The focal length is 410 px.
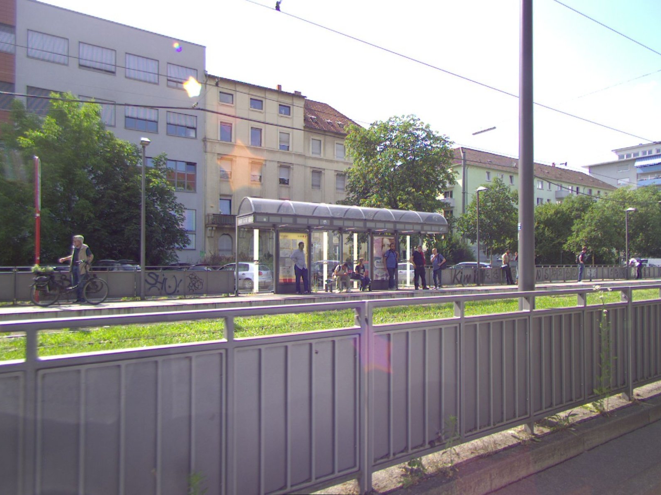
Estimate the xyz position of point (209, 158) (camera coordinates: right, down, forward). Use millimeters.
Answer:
(-11462, -8087, 38162)

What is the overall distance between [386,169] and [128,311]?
79.5 ft

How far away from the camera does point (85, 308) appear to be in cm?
913

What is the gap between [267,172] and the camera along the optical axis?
135 ft

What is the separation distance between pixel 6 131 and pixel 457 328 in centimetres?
2424

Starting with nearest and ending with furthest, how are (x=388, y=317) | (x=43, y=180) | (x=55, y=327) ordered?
(x=55, y=327) < (x=388, y=317) < (x=43, y=180)

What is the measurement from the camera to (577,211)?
142 feet

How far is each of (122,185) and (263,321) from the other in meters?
19.1

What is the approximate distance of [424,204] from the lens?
116 ft

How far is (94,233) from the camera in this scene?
20.8m

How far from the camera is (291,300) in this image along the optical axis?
11.9 m

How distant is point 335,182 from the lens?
46.5 m

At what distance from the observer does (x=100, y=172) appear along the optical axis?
21717mm

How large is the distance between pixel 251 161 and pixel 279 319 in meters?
33.7

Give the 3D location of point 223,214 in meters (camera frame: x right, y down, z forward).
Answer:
(-10.01, -3.00, 37.92)

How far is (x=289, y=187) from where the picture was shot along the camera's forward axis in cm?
4261

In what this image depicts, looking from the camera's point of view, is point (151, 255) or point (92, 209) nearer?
point (92, 209)

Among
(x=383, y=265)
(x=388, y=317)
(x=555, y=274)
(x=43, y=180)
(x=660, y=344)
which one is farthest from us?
(x=555, y=274)

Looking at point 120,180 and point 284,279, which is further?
point 120,180

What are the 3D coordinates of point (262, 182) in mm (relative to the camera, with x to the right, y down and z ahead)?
(-6947, -6353, 41028)

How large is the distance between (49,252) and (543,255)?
156 feet

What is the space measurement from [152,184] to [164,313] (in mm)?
14218

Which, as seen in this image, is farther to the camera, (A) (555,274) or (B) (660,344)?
(A) (555,274)
